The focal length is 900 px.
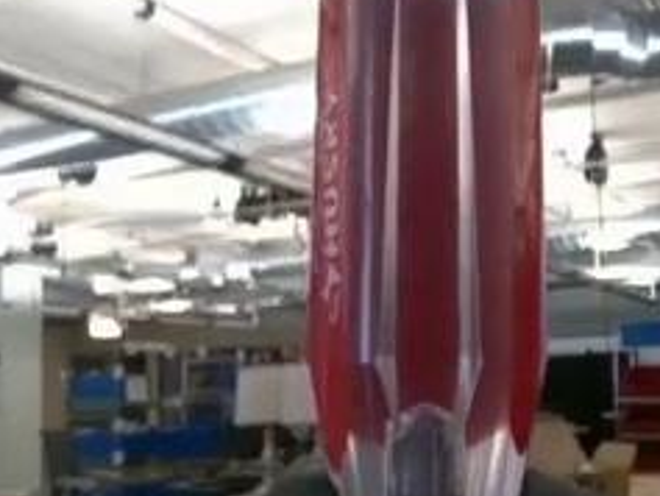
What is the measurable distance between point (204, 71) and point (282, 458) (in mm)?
1927

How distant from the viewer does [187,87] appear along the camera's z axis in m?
4.316

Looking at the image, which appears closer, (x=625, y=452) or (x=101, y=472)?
(x=625, y=452)

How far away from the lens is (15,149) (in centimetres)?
480.9

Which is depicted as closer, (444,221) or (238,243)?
(444,221)

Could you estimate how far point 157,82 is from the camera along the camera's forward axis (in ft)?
14.359

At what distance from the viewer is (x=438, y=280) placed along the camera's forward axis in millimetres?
87

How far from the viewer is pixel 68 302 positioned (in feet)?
17.348

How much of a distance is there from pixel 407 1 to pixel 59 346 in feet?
17.810

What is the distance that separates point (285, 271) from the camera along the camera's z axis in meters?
5.496

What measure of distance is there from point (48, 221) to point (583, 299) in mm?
3116

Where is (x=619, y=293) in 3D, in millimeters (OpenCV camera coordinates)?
(1668, 270, 5184)

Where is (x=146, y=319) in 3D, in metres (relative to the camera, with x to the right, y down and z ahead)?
(-1.088, 0.427, 5.337)

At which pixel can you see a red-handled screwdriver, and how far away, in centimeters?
(419, 305), 8.7 centimeters

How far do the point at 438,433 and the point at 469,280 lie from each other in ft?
0.050

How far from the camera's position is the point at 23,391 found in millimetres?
5159

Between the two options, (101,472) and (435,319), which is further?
(101,472)

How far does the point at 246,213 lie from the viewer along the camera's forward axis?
17.925 feet
